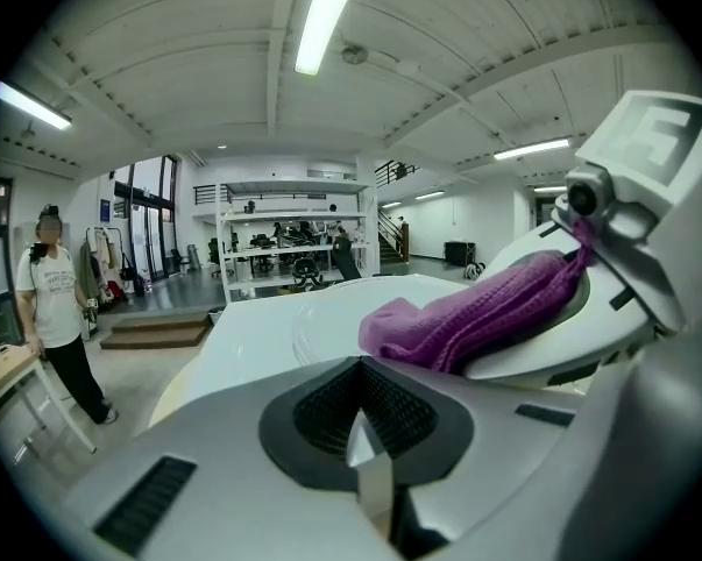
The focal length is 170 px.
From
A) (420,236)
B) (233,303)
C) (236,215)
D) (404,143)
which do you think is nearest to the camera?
(233,303)

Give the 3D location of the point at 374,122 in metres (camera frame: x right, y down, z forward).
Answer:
(0.332, -2.356, 2.053)

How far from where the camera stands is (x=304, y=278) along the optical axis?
2.03m

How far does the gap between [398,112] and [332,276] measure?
2471mm

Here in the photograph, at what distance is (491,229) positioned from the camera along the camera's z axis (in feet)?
12.77

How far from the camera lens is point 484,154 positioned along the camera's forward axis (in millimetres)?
2526

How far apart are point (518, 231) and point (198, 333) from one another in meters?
6.55

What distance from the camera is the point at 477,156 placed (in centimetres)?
268.2

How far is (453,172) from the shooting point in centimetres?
331.1

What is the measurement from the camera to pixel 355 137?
236.8 cm

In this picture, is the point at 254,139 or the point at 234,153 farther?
the point at 234,153

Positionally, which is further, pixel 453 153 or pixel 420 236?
pixel 420 236

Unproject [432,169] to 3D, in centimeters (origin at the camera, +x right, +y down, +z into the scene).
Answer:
(171.7, -235.2, 310.7)

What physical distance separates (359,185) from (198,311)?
303.1cm

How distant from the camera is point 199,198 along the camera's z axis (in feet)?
17.80

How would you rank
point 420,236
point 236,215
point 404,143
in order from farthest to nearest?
point 420,236, point 404,143, point 236,215

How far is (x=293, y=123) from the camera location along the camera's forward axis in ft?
6.51

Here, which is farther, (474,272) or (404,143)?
(474,272)

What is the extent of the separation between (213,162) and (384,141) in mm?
6678

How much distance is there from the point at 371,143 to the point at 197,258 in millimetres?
7487

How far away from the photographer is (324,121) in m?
2.00

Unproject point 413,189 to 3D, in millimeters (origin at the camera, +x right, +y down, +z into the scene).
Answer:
(1988, -2904, 4975)

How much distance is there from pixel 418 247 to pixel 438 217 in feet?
4.41
